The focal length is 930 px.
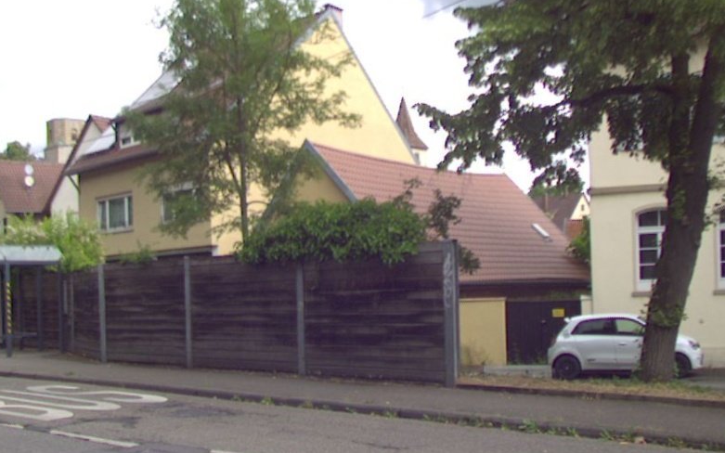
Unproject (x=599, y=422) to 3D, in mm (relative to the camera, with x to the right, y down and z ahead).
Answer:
(2483, 2025, 9877)

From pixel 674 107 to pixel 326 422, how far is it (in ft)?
25.1

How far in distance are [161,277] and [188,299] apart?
103 cm

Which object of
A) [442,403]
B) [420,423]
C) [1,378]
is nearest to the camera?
[420,423]

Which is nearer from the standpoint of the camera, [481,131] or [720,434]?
[720,434]

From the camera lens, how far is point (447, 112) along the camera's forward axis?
1554 centimetres

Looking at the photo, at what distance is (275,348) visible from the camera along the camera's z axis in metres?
15.6

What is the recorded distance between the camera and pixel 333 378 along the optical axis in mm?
14690

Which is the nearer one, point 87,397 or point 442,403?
point 442,403

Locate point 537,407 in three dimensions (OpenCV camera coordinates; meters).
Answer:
(2.06, 2.09, 11.03)

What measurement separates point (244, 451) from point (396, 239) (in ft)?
16.8

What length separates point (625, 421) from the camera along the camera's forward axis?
32.7 ft

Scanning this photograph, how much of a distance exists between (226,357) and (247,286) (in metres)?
1.38

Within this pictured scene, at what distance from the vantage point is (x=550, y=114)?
16.1m

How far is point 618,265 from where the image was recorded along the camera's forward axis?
25.2m

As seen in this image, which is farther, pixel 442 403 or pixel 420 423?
pixel 442 403

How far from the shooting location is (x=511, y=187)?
3983 centimetres

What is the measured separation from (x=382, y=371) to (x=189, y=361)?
185 inches

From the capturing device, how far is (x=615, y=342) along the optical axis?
22.7 m

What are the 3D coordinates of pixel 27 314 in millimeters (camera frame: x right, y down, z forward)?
(-9454, 2377, 25379)

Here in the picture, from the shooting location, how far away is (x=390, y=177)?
32.1m

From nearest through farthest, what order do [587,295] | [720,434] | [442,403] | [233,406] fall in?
1. [720,434]
2. [442,403]
3. [233,406]
4. [587,295]

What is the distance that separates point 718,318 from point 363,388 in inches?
554
